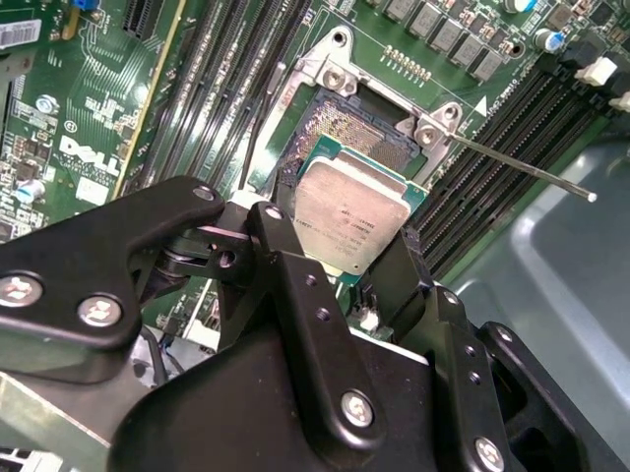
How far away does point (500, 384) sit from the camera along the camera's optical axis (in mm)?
107

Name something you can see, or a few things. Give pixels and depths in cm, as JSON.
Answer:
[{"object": "cpu", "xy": [348, 207], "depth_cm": 14.6}]

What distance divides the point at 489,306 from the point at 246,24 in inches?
6.44

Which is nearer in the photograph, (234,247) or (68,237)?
(68,237)

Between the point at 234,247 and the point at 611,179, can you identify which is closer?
the point at 234,247

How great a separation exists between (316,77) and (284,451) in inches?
5.32

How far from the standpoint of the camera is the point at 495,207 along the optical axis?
0.187 metres

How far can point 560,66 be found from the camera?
142mm

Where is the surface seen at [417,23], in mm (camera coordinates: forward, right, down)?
(140, 38, -76)

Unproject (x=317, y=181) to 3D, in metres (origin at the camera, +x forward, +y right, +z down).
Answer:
(0.141, 0.001, -0.019)

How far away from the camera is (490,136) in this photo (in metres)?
0.166

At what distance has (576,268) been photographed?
158 millimetres

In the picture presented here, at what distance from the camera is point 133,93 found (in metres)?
0.160

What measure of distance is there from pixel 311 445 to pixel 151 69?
0.498ft

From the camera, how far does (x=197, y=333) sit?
6.74 inches

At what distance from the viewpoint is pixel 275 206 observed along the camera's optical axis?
0.385ft

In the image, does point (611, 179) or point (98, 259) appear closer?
point (98, 259)

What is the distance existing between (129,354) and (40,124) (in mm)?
151
